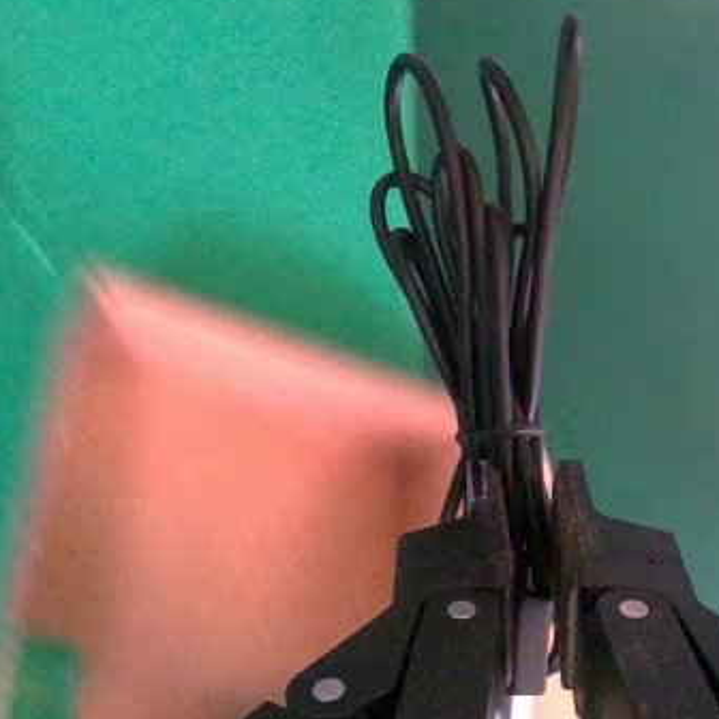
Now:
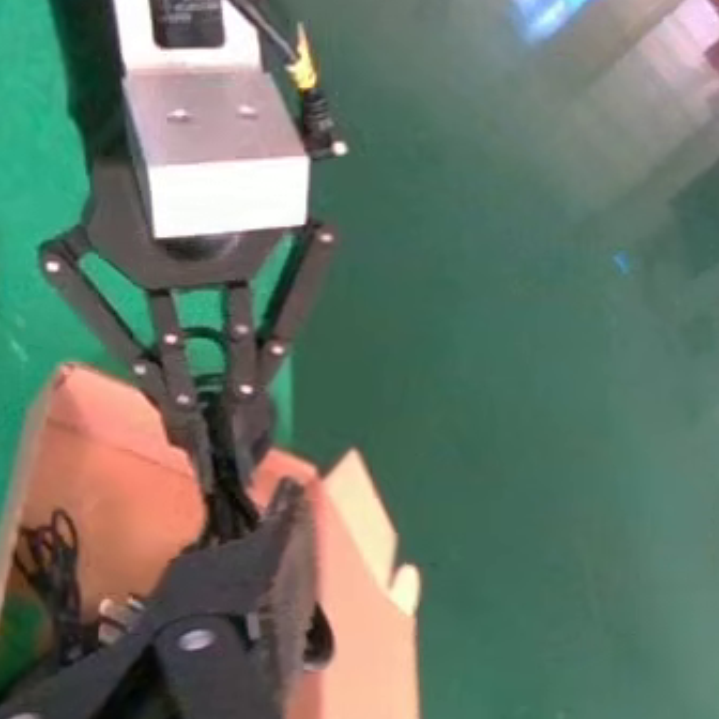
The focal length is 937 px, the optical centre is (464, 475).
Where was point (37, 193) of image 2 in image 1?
[59, 16]
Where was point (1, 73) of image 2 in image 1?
out of view
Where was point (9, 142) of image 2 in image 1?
out of view
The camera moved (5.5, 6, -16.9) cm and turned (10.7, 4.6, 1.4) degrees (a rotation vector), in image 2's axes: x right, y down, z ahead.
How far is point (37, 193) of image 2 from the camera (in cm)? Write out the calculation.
In image 1: (59, 16)
Lens distortion: small
Without the rotation = (59, 16) rotated by (-10.7, -4.6, -1.4) degrees = (-10, 215)
Disparity in x = -10 - 37 = -47 px
Pixels from centre = -10 - 464 = -474 px
Depth = (focal length * move right - pixels from centre * move ahead) / disparity = (937 * 5.5 - (-474) * (-16.9)) / (-47) = (5153.5 - 8010.6) / (-47) = -2857.1 / (-47) = 60.8 cm
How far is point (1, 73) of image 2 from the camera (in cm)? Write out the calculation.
In image 1: out of view, so can't triangulate
Depth: about 62.1 cm
